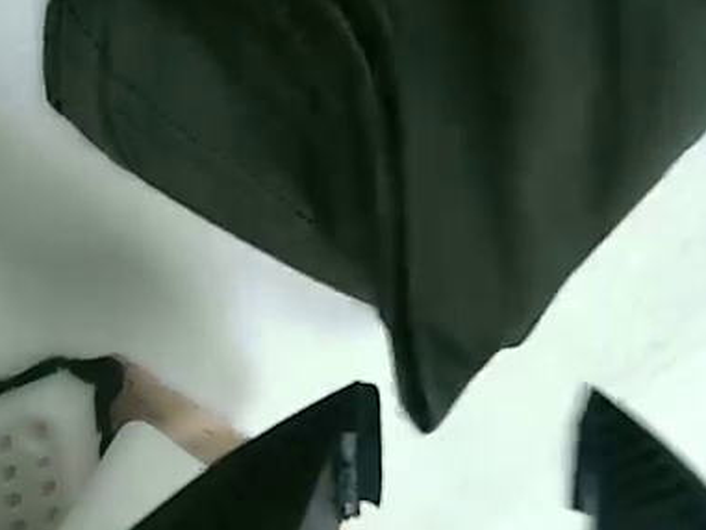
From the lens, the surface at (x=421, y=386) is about 19.8 centimeters away.
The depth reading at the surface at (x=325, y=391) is 20.6 centimeters.
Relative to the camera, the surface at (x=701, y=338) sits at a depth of 18.4 centimeters.
